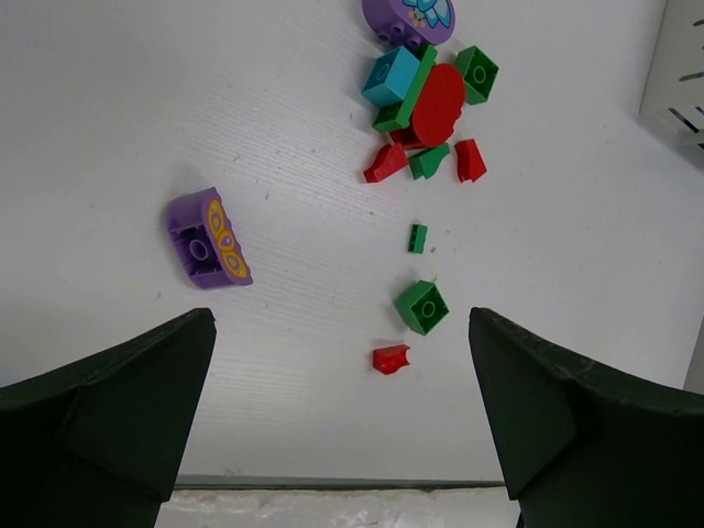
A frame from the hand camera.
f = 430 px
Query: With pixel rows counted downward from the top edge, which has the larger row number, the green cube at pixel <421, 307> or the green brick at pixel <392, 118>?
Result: The green cube.
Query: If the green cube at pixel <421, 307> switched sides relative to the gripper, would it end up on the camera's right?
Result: No.
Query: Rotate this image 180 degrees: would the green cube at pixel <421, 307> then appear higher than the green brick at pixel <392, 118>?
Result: Yes.
